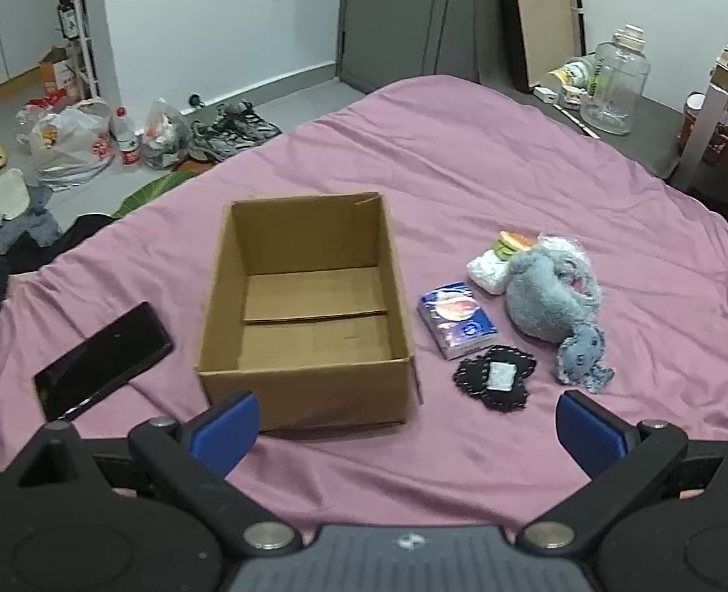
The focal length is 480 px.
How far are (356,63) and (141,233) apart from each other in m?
1.488

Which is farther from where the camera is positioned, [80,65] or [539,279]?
[80,65]

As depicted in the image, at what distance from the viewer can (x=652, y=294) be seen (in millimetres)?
486

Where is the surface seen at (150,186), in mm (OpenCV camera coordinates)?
(-637, -316, 1295)

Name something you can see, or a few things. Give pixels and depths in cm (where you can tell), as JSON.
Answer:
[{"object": "blue-grey stuffed toy", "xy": [550, 296], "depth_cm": 40.4}, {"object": "black phone", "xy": [103, 361], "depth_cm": 42.4}, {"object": "brown cardboard box", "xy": [312, 361]}, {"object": "pink bed sheet", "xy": [479, 161], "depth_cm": 64.7}, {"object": "clear plastic bag", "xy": [569, 248]}, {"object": "blue tissue pack", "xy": [458, 320], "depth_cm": 42.8}]

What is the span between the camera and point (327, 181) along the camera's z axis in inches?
23.86

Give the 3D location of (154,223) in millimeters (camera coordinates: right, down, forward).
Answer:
(-259, -87, 546)

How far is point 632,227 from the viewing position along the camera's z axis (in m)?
0.571

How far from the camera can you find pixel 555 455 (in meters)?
0.359

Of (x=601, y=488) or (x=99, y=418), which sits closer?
(x=601, y=488)

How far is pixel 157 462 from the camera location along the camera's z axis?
3.10 inches

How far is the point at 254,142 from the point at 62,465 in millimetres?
1403

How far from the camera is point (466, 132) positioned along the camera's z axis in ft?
2.302

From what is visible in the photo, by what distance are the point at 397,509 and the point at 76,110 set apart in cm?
150.2

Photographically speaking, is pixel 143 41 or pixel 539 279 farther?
pixel 143 41

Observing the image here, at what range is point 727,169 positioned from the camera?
2.814 ft

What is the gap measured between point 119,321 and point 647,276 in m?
0.599

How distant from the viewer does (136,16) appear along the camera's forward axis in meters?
1.121
